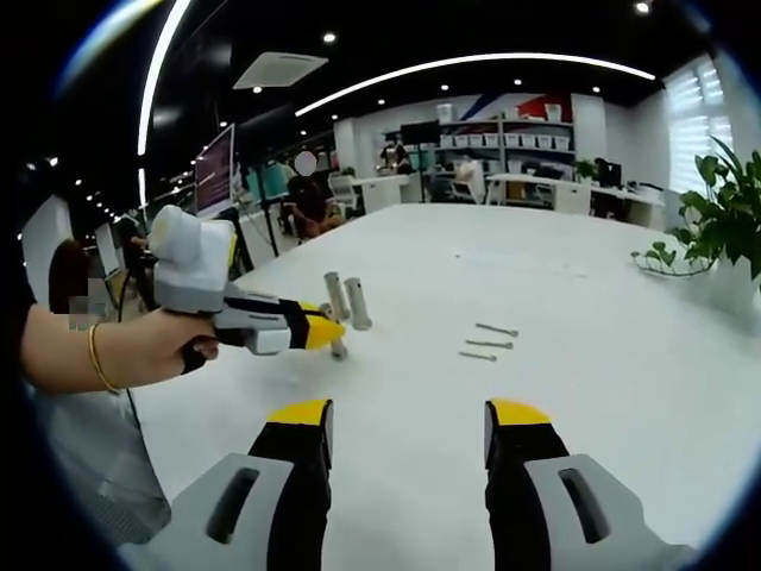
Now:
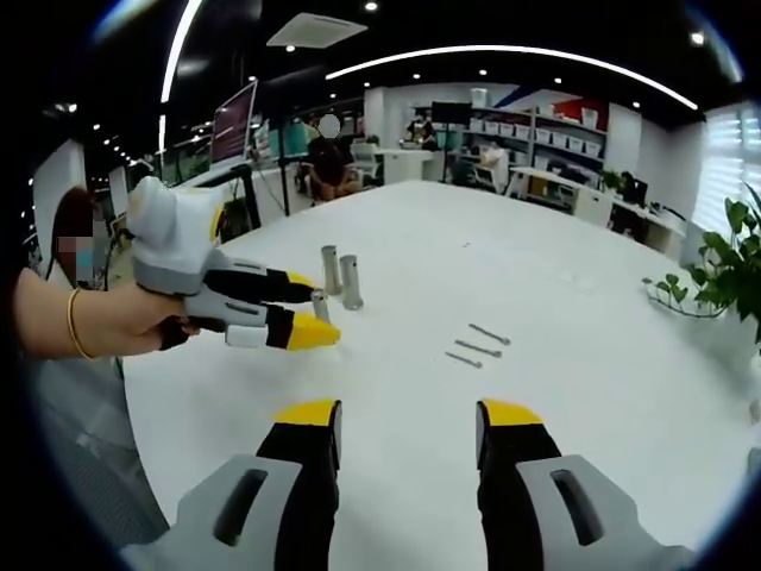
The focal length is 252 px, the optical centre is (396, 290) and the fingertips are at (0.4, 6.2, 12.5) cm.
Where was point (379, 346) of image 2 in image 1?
[393, 357]
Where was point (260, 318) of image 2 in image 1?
[282, 322]
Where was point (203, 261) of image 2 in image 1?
[225, 280]
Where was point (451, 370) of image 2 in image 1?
[463, 368]
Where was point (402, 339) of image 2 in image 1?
[414, 348]
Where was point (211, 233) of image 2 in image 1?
[229, 256]
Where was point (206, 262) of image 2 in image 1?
[226, 283]
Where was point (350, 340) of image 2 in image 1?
[364, 356]
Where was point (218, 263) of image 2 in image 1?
[232, 293]
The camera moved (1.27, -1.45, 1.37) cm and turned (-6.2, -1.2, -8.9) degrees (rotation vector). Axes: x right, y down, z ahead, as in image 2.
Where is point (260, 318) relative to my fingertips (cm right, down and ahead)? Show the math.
Same point in image 1: (282, 322)
Lens distortion: too large to triangulate
Depth by eye ~ 16.4 cm
Right of the camera ~ -9.8 cm
Down from the camera ~ 2.0 cm
Offset = (right, down, depth) - fingertips = (-9.8, 2.0, 16.4) - (0.4, 6.2, 12.5) = (-10.2, -4.2, 3.9) cm
If I closed now, would that point be between the fingertips? no
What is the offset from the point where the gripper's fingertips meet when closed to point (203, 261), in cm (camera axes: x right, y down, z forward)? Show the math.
Same point in image 1: (225, 280)
Lens distortion: too large to triangulate
Depth by eye ~ 13.4 cm
Right of the camera ~ -13.1 cm
Down from the camera ~ -2.0 cm
Offset = (right, down, depth) - fingertips = (-13.1, -2.0, 13.4) - (0.4, 6.2, 12.5) = (-13.5, -8.2, 0.9) cm
If I closed now, would that point be between the fingertips? no
